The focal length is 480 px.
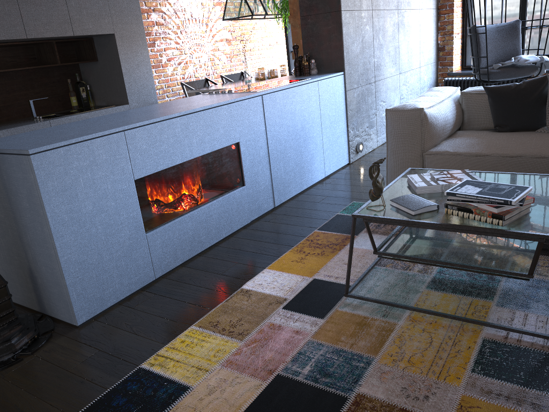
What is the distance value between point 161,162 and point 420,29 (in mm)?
4475

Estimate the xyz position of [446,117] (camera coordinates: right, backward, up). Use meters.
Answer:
(1.19, -3.29, 0.63)

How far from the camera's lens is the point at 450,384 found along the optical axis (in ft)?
5.17

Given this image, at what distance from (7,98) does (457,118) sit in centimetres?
422

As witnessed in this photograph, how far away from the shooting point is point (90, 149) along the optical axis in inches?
85.0

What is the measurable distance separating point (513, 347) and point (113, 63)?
15.3ft

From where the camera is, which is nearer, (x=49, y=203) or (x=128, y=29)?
(x=49, y=203)

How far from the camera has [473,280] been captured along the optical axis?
7.22 feet

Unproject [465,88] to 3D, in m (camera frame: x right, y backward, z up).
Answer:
(2.43, -6.06, 1.54)

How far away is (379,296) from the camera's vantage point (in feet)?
7.07

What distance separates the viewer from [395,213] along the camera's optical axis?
2.00 m

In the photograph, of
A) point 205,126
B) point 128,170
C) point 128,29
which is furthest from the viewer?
point 128,29

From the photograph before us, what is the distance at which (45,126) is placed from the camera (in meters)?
4.36

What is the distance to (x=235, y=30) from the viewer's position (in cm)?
756

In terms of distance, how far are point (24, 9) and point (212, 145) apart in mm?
2567

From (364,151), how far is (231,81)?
8.59 feet

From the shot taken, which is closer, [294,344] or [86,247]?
[294,344]

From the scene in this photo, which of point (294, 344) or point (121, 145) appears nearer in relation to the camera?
point (294, 344)

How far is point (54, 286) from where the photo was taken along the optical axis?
218 centimetres

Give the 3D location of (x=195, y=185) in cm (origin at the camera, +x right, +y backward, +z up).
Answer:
(-46, -278, 14)

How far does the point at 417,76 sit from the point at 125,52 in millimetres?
3451

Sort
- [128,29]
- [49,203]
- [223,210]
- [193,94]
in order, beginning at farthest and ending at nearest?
[193,94], [128,29], [223,210], [49,203]

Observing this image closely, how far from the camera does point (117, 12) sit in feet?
16.0
